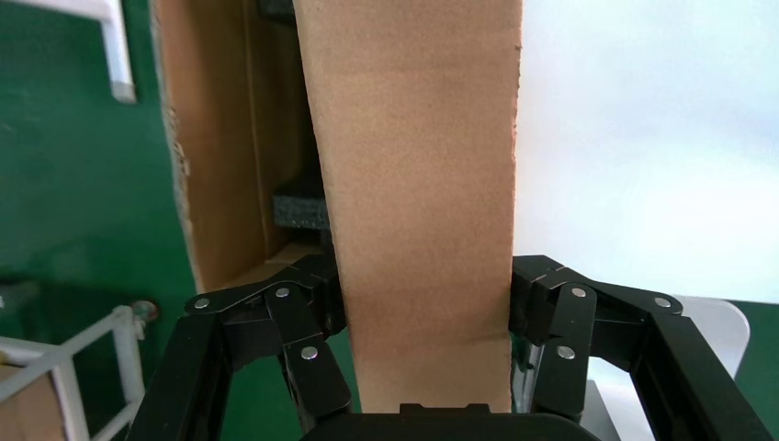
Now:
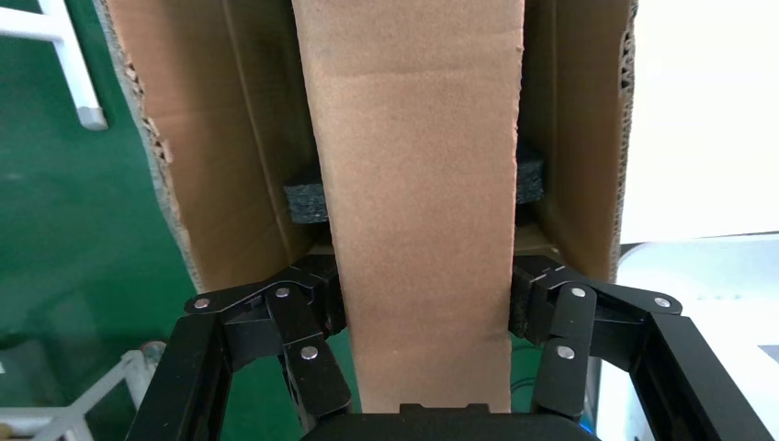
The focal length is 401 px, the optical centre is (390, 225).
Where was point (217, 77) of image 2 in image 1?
[232, 111]
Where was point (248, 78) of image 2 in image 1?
[257, 111]
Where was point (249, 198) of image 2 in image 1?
[242, 202]
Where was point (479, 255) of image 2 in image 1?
moved
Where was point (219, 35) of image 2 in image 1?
[239, 80]
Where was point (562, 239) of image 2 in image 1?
hidden
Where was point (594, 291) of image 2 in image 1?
on the gripper
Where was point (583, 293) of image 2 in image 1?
on the gripper
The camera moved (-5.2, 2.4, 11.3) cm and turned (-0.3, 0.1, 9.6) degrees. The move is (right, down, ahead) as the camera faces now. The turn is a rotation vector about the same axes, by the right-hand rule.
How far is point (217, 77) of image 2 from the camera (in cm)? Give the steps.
Same point in image 1: (232, 111)
Lens distortion: small
With the camera's turn undone = (232, 111) rotated by (0.3, -0.1, -9.6) degrees = (214, 137)
Shift in y = 137 - 77 = 60 px
Pixels from centre = 137 - 225 = -88 px
Depth = (focal length * move down - pixels from centre * move ahead) / shift = (401 * 2.4 - (-88) * 11.3) / 60 = (962.4 - (-994.4)) / 60 = 1956.8 / 60 = 32.6 cm
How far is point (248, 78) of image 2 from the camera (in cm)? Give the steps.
Same point in image 1: (257, 111)
Lens distortion: small
With the camera's turn undone = (257, 111) rotated by (0.3, -0.1, -9.6) degrees = (239, 133)
Shift in y = 133 - 78 = 55 px
Pixels from centre = 133 - 225 = -92 px
Depth = (focal length * move down - pixels from centre * move ahead) / shift = (401 * 2.4 - (-92) * 11.3) / 55 = (962.4 - (-1039.6)) / 55 = 2002 / 55 = 36.4 cm
